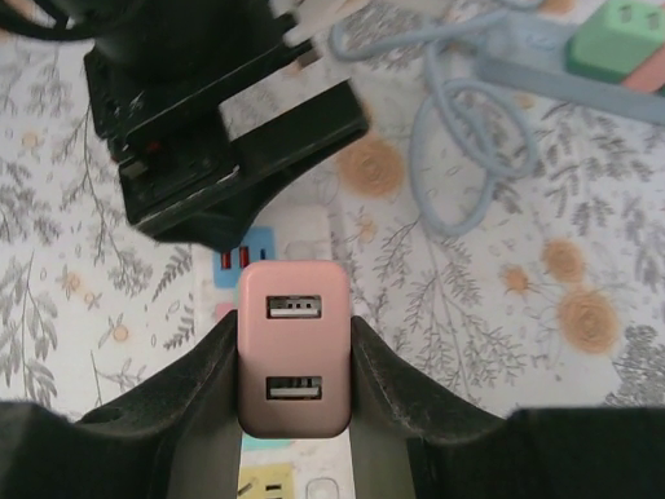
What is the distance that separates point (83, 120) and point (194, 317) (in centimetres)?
15.6

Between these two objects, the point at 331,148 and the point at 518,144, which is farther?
the point at 518,144

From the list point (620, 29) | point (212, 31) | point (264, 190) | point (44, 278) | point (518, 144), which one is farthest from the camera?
point (518, 144)

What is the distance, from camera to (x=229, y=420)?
0.357ft

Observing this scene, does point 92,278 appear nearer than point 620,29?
Yes

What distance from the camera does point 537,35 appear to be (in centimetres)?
36.4

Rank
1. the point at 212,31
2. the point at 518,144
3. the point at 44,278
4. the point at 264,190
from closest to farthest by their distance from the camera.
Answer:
the point at 212,31 → the point at 264,190 → the point at 44,278 → the point at 518,144

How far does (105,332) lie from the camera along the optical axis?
0.28 meters

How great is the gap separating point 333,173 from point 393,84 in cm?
8.5

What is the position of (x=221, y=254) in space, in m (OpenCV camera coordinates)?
(-0.059, 0.002, 0.270)

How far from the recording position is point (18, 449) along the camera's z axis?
0.04 meters

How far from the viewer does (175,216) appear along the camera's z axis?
0.20 metres

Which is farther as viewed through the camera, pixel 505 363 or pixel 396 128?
pixel 396 128

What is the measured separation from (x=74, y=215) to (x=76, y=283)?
0.04 metres

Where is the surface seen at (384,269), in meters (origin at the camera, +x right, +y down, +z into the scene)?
(0.033, 0.013, 0.323)

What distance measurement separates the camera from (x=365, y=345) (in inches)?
4.54

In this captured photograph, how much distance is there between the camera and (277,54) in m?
0.18

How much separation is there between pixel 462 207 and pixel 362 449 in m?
0.27

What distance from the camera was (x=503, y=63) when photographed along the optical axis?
35.9 centimetres

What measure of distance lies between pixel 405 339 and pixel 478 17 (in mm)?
231

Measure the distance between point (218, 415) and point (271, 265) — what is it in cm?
3.6

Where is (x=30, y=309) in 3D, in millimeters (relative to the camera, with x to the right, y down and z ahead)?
(-173, 34, 279)

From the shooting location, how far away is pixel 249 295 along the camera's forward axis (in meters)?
0.11
